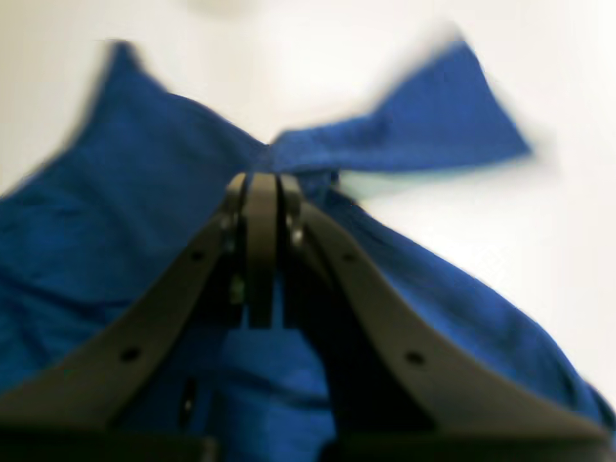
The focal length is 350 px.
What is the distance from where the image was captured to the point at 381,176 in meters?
0.233

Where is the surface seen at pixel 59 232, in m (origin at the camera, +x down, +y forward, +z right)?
(0.001, 0.237, -0.180)

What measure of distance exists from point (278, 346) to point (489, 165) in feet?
0.568

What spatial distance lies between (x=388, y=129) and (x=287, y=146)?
6.7 cm

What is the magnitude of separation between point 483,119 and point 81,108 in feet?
0.927

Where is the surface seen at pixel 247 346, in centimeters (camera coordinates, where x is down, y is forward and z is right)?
(7.2, 21.8, -3.8)

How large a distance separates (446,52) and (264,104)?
126 millimetres

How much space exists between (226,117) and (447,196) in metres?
0.156

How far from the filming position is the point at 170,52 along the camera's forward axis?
0.252m

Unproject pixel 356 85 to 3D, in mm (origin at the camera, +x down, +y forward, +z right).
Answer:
(-99, 244, 32)

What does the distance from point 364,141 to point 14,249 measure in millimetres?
259

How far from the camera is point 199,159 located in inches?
9.50

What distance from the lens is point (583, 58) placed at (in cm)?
24.0

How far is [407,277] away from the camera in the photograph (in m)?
0.221

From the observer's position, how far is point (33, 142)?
0.246 metres

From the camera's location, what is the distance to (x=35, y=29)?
0.259 metres

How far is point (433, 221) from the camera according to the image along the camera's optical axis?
0.748 ft

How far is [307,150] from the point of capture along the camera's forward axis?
0.236m
